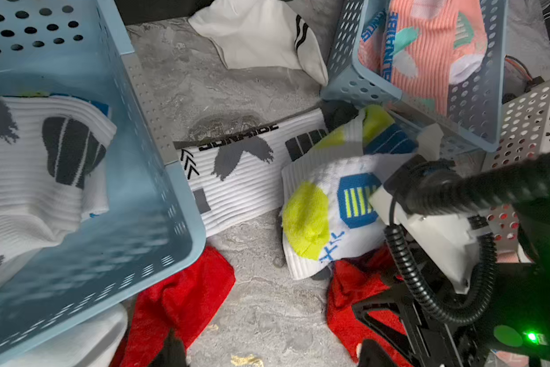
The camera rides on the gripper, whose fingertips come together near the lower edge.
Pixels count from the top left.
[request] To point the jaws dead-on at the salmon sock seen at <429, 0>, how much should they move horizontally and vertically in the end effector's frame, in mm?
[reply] Right: 192 mm, then up: 117 mm.
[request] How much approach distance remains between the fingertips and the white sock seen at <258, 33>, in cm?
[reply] 32 cm.
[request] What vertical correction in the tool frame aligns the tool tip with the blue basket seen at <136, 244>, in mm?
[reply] Down: 70 mm.
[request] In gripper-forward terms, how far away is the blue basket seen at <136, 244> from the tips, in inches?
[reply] 6 in.
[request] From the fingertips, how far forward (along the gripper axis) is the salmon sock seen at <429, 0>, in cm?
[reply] 36 cm.
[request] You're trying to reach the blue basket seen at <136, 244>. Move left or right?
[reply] Left.
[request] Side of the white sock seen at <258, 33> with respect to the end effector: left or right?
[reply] Left.
